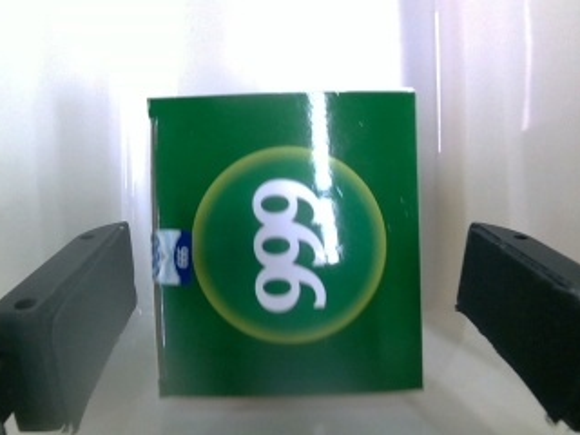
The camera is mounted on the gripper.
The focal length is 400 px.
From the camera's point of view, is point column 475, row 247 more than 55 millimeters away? yes
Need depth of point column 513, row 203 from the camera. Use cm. ~19.6 centimeters
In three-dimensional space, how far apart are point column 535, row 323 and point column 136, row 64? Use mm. ~190 millimeters
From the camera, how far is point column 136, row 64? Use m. ~0.188 meters
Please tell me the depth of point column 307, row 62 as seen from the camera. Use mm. ~193 millimeters
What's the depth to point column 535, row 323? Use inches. ~3.0 inches
